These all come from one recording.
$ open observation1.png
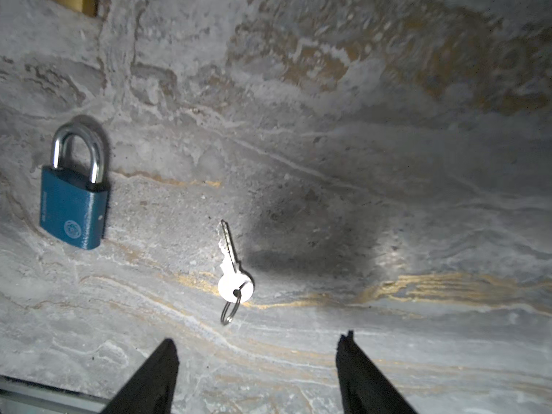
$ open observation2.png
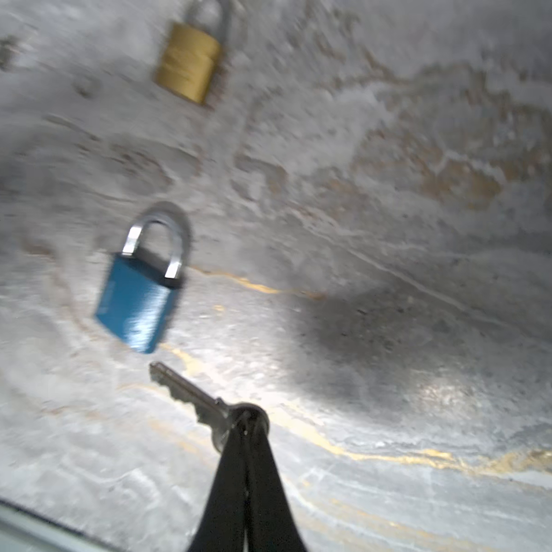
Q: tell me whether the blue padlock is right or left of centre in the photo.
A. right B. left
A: B
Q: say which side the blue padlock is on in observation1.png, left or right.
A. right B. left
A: B
